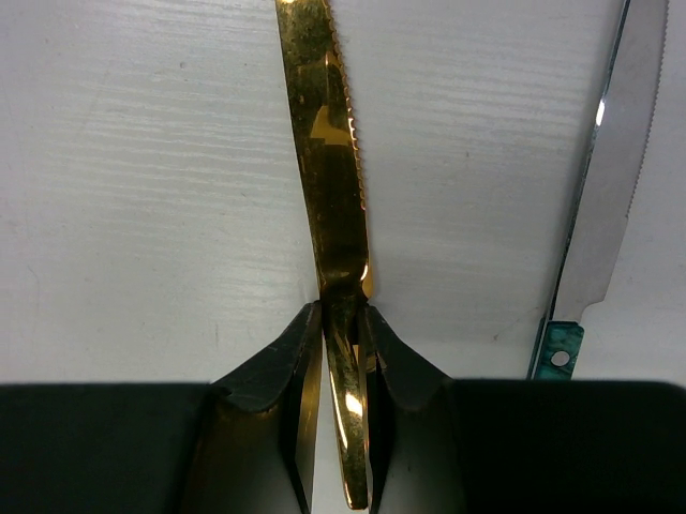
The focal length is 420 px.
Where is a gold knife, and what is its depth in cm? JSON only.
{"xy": [313, 64], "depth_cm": 11.9}
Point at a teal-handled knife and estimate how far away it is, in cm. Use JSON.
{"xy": [613, 163], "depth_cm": 12.7}
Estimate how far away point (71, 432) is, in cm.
3.1
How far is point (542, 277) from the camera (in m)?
0.142
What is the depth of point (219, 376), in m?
0.164
